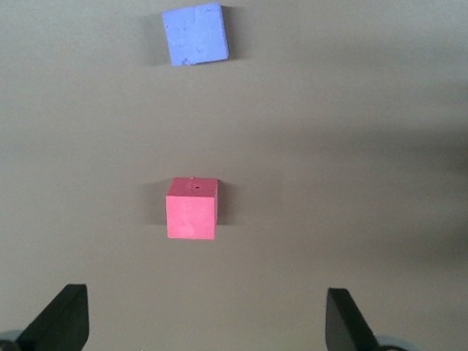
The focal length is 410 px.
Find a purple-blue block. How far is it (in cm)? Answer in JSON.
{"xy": [199, 34], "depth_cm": 43.3}
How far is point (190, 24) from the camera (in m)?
0.430
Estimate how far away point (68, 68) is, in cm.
50.4
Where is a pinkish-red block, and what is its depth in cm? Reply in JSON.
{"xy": [192, 210], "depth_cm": 50.3}
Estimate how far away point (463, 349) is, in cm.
63.1
